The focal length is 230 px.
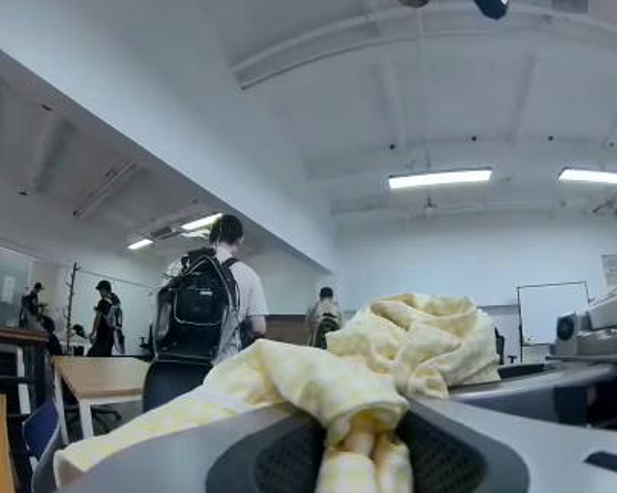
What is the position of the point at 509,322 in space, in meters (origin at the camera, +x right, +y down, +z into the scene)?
(2.728, 0.980, 2.262)

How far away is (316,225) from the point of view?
3.258 meters

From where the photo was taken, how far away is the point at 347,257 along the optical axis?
12.273 feet

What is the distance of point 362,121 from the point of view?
239.8 cm

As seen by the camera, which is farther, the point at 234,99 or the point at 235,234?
the point at 234,99

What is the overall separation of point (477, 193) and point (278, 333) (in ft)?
12.867

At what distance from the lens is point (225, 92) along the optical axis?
1.875 meters

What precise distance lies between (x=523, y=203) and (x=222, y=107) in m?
3.909

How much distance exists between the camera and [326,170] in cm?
308.9

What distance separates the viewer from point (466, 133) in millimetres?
2185

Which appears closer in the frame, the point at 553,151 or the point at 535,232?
the point at 553,151

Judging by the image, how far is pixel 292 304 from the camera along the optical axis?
3907mm

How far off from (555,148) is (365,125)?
2.404 m

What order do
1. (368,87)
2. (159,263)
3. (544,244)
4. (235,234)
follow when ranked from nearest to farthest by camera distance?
(235,234) → (368,87) → (544,244) → (159,263)

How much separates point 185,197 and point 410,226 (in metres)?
3.788

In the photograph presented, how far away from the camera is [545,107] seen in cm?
150.7

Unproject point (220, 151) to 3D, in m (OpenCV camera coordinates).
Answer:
(-0.708, -0.755, 1.831)

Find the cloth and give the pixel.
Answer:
[405,339]
